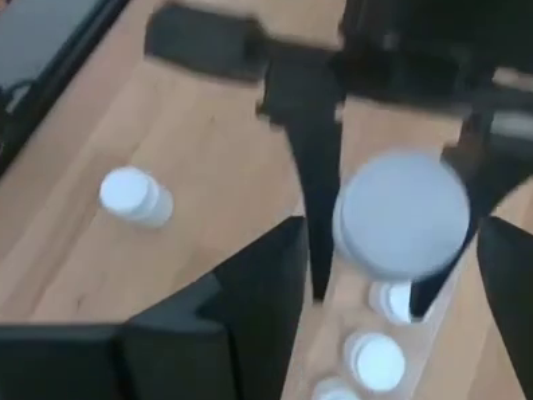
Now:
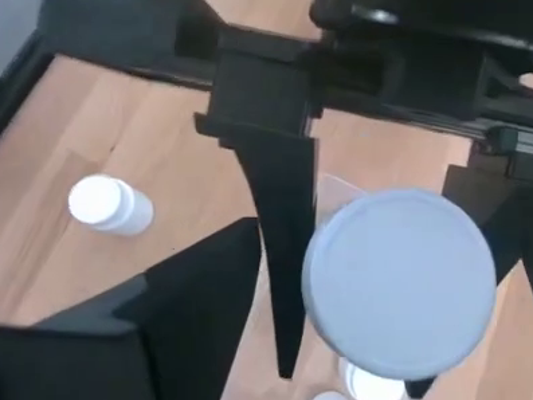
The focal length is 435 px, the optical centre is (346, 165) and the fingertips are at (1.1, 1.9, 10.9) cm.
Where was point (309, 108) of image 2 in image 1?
[336, 98]
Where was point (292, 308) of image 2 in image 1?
[322, 253]
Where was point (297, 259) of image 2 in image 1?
[328, 210]
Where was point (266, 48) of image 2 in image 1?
[304, 57]
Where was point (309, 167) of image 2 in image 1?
[337, 143]
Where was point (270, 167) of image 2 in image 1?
[309, 142]
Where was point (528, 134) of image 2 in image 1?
[501, 115]
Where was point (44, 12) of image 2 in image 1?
[149, 34]
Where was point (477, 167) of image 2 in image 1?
[464, 141]
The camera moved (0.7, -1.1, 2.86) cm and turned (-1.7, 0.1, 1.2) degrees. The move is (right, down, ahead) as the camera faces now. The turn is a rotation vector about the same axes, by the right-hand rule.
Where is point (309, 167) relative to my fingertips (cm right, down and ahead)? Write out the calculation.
In image 1: (337, 143)
Lens distortion: small
With the camera's turn undone = (337, 143) rotated by (1.7, -0.1, -1.2) degrees = (336, 130)
Disparity in y = 130 - 167 = -37 px
Pixels from centre = 130 - 165 = -35 px
Depth = (focal length * move down - pixels from centre * move ahead) / disparity = (435 * (-1.1) - (-35) * 2.86) / (-37) = (-478.5 - (-100.1)) / (-37) = -378.4 / (-37) = 10.2 cm
Right of the camera = (x - centre x) * depth / focal length = (309 - 346) * 10.2 / 435 = -0.9 cm
Down from the camera = (y - centre y) * depth / focal length = (167 - 165) * 10.2 / 435 = 0.0 cm
Offset = (right, down, depth) - fingertips = (-0.9, 0.0, 10.2) - (1.1, 1.9, 10.9) = (-2.0, -1.9, -0.7) cm
Would the fingertips close on that exact spot? no
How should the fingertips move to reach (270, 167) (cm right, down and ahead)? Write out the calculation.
In image 1: (309, 142)
Lens distortion: small
With the camera's turn undone = (309, 142) rotated by (1.7, -0.1, -1.2) degrees = (308, 130)
Disparity in x = 308 - 270 = 38 px
Pixels from centre = 308 - 346 = -38 px
Depth = (focal length * move right - pixels from centre * move ahead) / disparity = (435 * 0.7 - (-38) * 2.86) / 38 = (304.5 - (-108.68)) / 38 = 413.18 / 38 = 10.9 cm
Right of the camera = (x - centre x) * depth / focal length = (270 - 346) * 10.9 / 435 = -1.9 cm
Down from the camera = (y - centre y) * depth / focal length = (167 - 165) * 10.9 / 435 = 0.1 cm
Offset = (right, down, depth) - fingertips = (-1.9, 0.1, 10.9) - (1.1, 1.9, 10.9) = (-3.0, -1.8, 0.0) cm
Would the fingertips close on that exact spot? maybe
